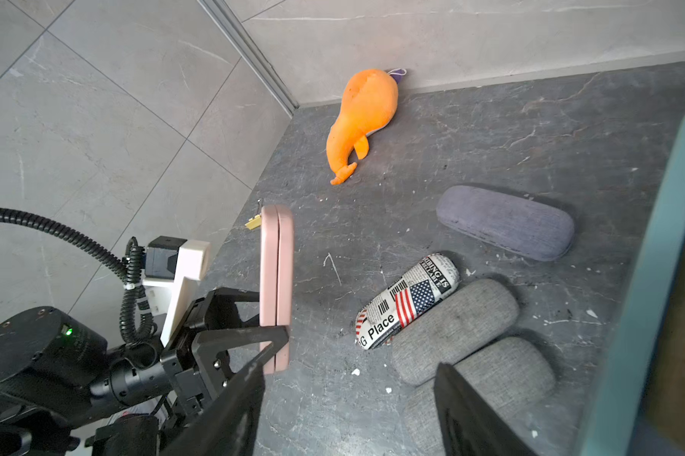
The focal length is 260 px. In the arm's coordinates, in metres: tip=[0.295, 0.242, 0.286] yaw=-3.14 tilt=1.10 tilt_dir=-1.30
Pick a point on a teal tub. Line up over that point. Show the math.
Teal tub: pixel (638, 317)
Going straight down, the gripper lands at: (460, 395)
Offset right in the picture ≈ 0.120 m
Offset up in the picture ≈ 0.028 m
Picture right, in the arm's axes = (cos(yaw), sin(yaw)) = (cos(-3.14), sin(-3.14)) = (-1.000, -0.002)
Picture up, in the arm's axes = (-sin(yaw), cos(yaw)) = (0.002, -1.000)
Move = offset right × picture right + offset up × picture up = 0.120 × (-1.000, -0.002) + 0.028 × (0.002, -1.000) = (-0.120, -0.028) m
Goal = tip + move = (0.295, 0.242) + (-0.120, -0.028) = (0.175, 0.214) m
Distance to move = √((-0.120)² + (-0.028)²) = 0.123 m
Lined up already (within 0.02 m)? 0.123 ≥ 0.02, so no
